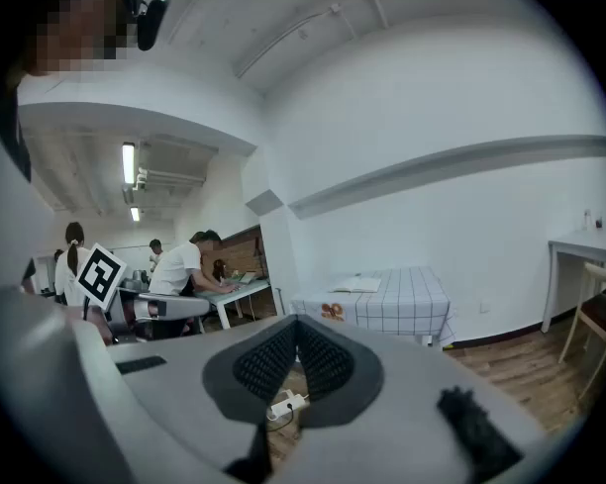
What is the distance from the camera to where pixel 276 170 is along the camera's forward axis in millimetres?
1401

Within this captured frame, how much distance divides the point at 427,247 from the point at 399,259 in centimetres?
22.6

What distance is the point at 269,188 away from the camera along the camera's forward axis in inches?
50.98

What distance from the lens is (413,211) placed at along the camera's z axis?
0.95 meters

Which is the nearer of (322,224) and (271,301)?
(322,224)

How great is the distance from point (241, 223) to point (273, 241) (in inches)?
30.30

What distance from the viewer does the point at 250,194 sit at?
1.46 metres

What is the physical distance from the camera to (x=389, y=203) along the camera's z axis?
1047 mm

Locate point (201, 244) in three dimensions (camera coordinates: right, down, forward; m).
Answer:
(-1.046, 0.032, 1.365)

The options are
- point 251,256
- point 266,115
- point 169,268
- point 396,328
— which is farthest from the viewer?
point 251,256

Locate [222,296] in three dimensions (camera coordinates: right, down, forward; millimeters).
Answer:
(-781, 531, 1300)

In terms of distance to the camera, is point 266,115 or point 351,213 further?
point 266,115

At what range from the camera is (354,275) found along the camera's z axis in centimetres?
114.3

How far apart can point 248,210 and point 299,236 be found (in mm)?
879

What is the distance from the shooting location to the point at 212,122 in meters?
1.00

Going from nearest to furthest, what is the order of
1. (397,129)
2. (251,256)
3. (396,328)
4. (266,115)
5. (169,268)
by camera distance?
(396,328), (397,129), (169,268), (266,115), (251,256)

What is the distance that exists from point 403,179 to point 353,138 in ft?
1.66

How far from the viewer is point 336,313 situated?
702 millimetres

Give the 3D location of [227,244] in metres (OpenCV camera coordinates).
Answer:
(-1.366, 0.056, 2.521)

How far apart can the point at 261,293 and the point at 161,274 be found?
4.278 ft

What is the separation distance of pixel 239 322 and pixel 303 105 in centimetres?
316.9

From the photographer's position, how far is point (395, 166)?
90.3 centimetres
